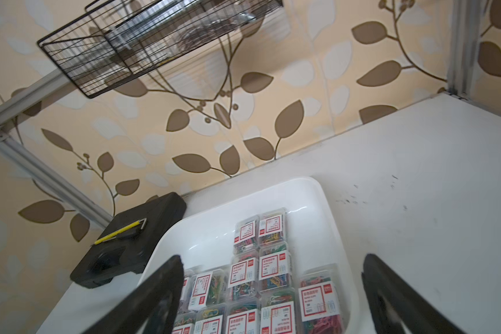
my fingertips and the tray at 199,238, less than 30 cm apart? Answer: no
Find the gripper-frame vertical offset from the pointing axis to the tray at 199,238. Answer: 27.1 cm down
